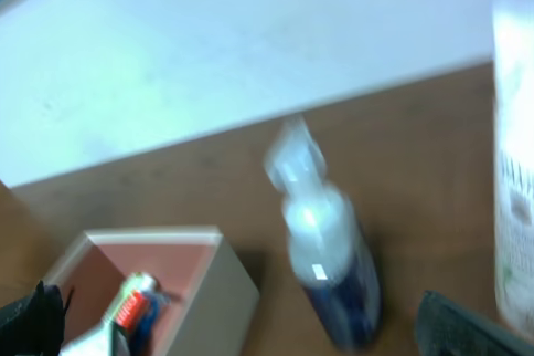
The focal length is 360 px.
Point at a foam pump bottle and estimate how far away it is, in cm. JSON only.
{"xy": [328, 252], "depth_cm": 23.0}
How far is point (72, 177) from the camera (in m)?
0.871
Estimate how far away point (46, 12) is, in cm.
64.4
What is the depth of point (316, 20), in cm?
54.1
